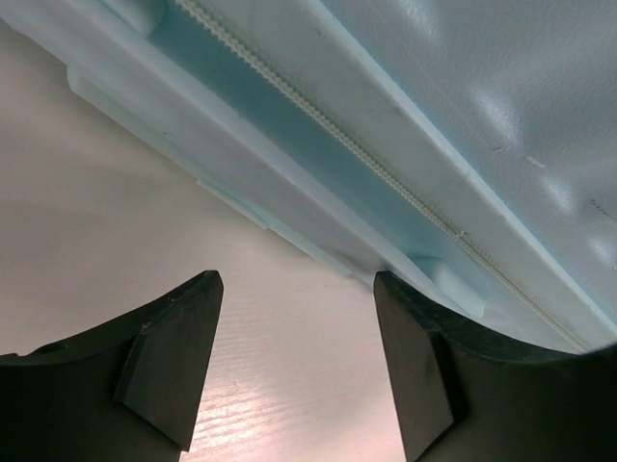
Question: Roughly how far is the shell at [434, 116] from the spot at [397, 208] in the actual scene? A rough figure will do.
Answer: 35 mm

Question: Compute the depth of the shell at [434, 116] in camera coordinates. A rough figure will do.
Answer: 92 mm

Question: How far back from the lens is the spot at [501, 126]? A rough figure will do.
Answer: 90 mm

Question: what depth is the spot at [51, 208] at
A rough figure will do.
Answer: 150 mm

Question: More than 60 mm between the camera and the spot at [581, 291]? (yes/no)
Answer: yes

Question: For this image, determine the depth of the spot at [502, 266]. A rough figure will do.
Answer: 132 mm

